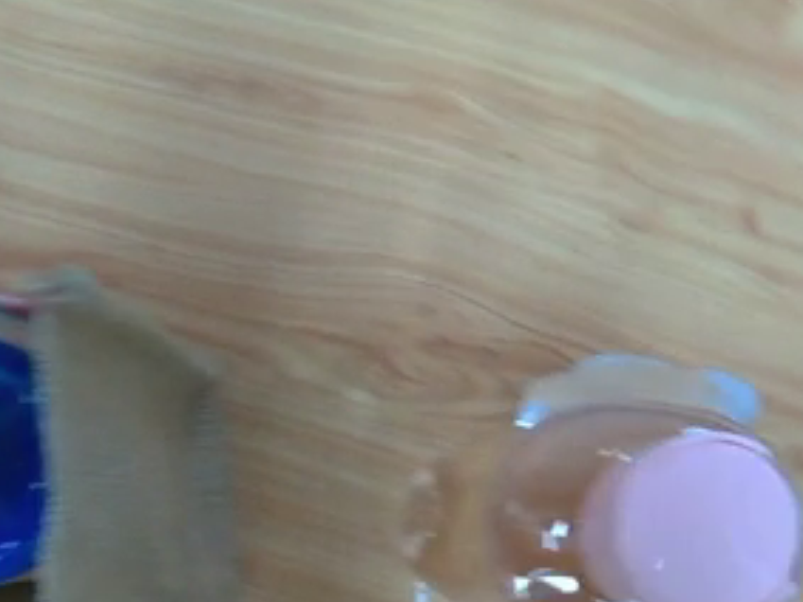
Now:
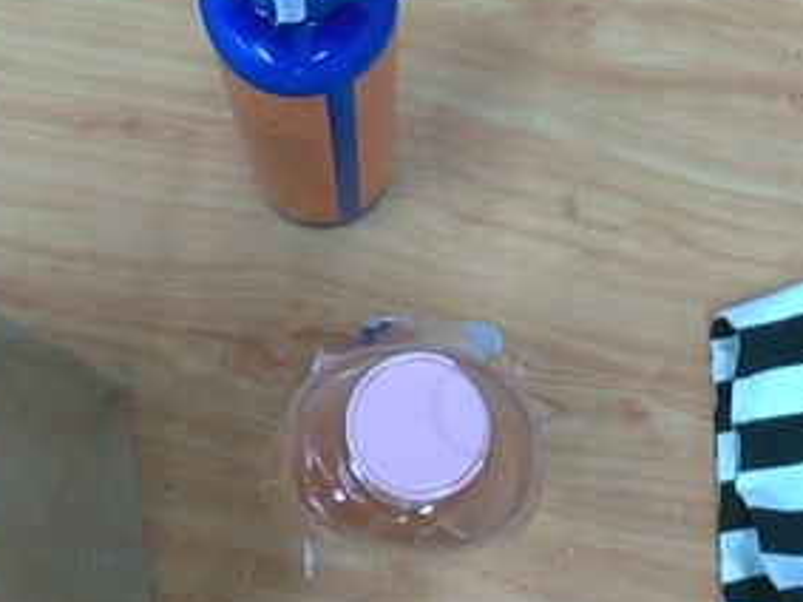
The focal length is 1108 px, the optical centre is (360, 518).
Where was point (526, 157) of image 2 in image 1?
[703, 157]
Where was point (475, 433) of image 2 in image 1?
[786, 543]
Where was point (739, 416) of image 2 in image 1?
out of view
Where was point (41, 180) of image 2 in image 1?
[139, 142]
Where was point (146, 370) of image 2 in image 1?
[247, 372]
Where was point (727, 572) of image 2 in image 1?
out of view
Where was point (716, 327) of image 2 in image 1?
out of view
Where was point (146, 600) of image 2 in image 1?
out of view
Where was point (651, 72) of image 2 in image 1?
out of view
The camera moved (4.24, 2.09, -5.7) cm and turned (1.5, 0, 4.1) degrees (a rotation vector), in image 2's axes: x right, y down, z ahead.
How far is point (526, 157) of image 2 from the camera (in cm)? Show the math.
Same point in image 1: (703, 157)
Lens distortion: small
With the camera's turn undone = (703, 157) rotated by (-1.5, 0, -4.1) degrees = (675, 165)
Disparity in x = 675 - 526 = 149 px
Pixels from centre = 675 - 360 = 315 px
Depth = (focal length · move right - pixels from centre · move ahead) / disparity = (1108 · 4.24 - 315 · (-5.7)) / 149 = (4697.92 - (-1795.5)) / 149 = 6493.42 / 149 = 43.6 cm
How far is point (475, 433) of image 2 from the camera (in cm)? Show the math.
Same point in image 1: (786, 543)
Lens distortion: small
With the camera's turn undone = (786, 543) rotated by (-1.5, 0, -4.1) degrees = (788, 541)
Disparity in x = 788 - 475 = 313 px
Pixels from centre = 788 - 360 = 428 px
Depth = (focal length · move right - pixels from centre · move ahead) / disparity = (1108 · 4.24 - 428 · (-5.7)) / 313 = (4697.92 - (-2439.6)) / 313 = 7137.52 / 313 = 22.8 cm
